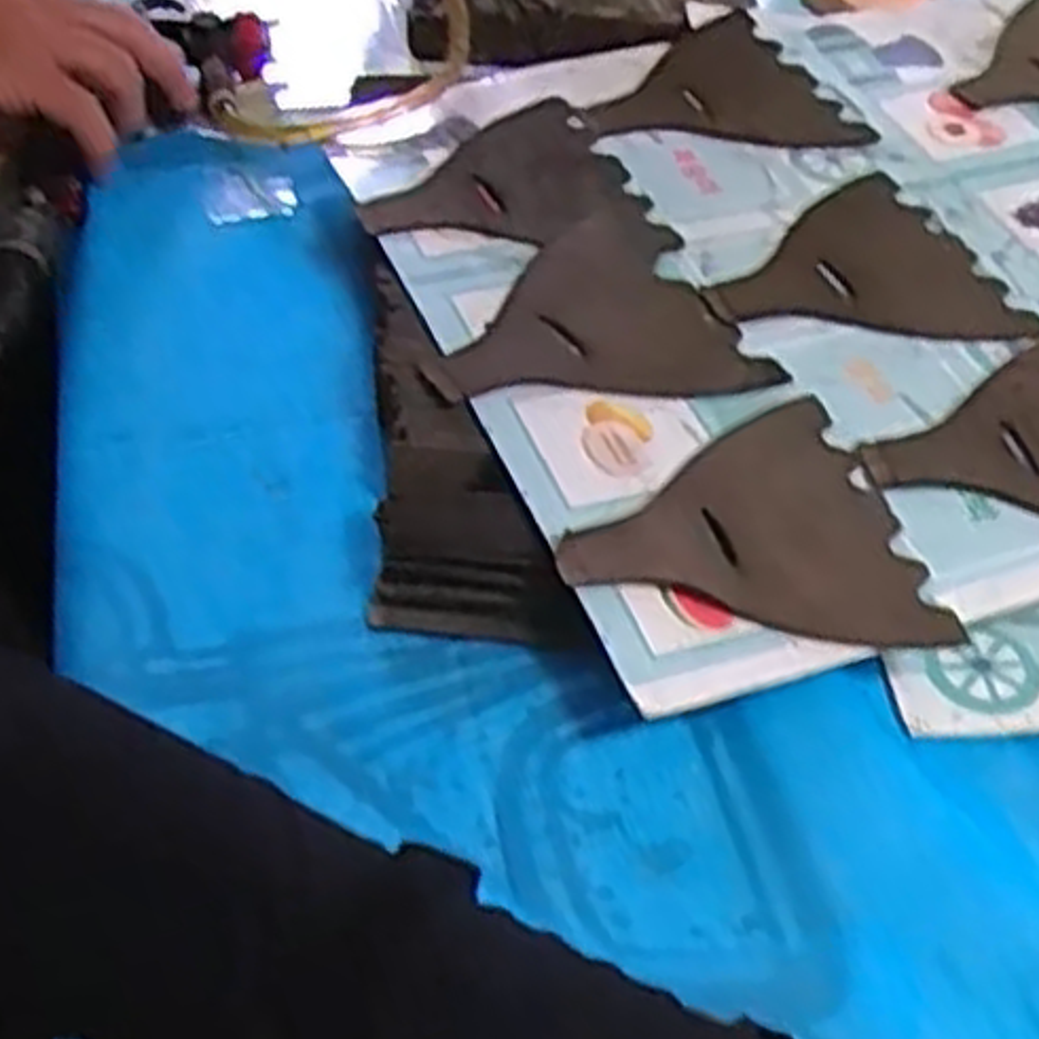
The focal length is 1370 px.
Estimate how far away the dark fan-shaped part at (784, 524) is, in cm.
48.7
